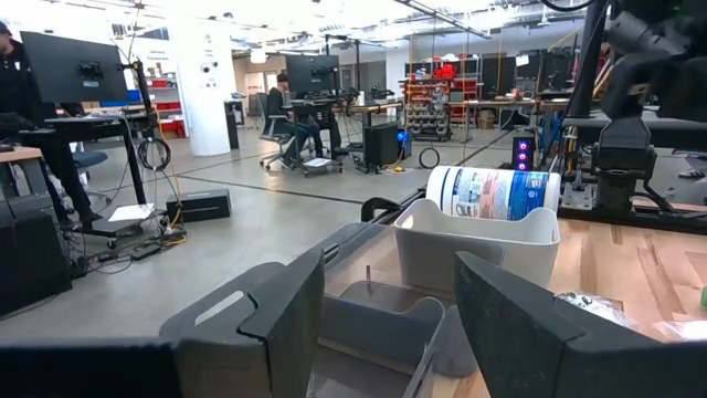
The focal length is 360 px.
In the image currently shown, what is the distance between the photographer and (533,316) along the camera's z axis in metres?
0.07

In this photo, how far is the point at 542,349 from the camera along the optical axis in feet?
0.21

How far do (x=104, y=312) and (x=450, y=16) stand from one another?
13.877 ft

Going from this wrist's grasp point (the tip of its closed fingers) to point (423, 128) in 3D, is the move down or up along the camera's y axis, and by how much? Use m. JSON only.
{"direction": "up", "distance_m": 0.865}

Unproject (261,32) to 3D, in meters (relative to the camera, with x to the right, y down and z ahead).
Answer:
(-1.212, -2.164, 4.525)

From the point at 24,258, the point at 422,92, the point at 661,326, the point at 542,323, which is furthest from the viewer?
the point at 422,92

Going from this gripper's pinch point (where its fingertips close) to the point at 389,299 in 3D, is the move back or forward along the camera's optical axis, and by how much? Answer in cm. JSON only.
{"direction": "forward", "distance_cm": 24.3}

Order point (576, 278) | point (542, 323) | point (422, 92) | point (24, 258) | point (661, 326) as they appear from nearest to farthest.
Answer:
point (542, 323), point (661, 326), point (576, 278), point (24, 258), point (422, 92)

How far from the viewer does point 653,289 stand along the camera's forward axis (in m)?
0.34

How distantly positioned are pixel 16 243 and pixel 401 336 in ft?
7.02

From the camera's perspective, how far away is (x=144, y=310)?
164.1 centimetres

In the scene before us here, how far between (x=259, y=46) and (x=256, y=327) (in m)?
5.13

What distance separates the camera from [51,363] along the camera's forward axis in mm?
35

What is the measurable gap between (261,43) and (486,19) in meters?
2.75

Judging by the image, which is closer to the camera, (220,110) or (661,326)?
(661,326)

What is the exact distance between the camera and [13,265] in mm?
1664

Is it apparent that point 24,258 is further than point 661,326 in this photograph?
Yes

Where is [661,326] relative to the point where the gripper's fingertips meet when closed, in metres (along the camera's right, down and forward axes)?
(0.237, 0.082, 0.178)

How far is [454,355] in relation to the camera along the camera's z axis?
0.927ft

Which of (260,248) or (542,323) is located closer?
(542,323)

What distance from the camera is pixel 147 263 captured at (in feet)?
6.72

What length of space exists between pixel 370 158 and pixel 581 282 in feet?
10.28

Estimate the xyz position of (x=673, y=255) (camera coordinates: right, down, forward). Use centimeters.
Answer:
(34.0, 5.7, 37.9)

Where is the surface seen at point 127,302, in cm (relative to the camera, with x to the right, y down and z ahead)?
(-110.4, 47.9, 170.8)

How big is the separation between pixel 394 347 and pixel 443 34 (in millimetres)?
4604

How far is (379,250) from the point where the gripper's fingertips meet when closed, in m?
0.33

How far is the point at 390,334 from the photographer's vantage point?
0.28 meters
